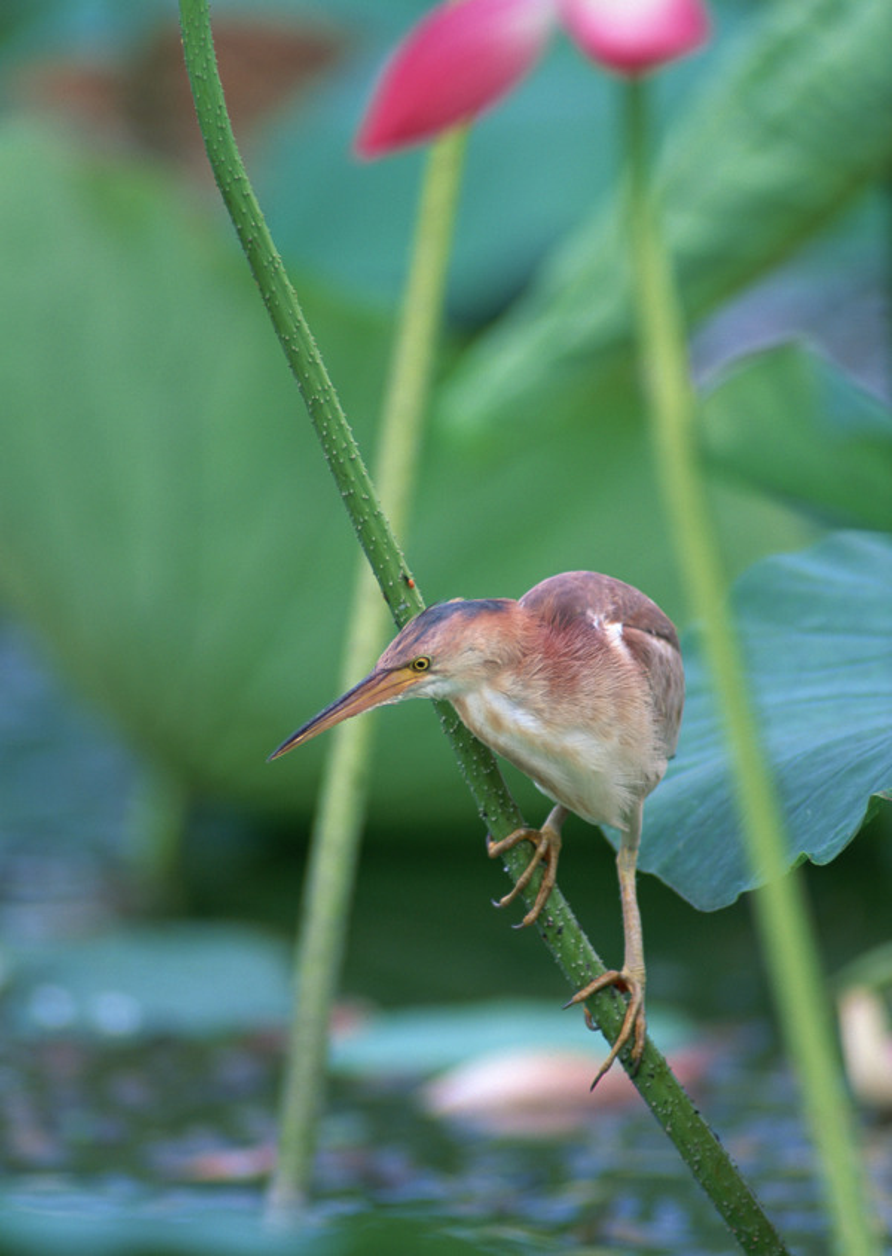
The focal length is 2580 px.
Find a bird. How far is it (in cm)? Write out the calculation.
Position in the image: (550, 723)
Endpoints: (492, 598), (640, 1062)
Span in pixels = sqrt((640 - 492)^2 + (1062 - 598)^2) = 487 px
Actual span: about 17.0 cm
Depth = focal length * actual span / span in pixels = 2580 * 17.0 / 487 = 90.1 cm
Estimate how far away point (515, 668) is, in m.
0.883
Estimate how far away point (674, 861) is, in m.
1.035
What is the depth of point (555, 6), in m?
0.920
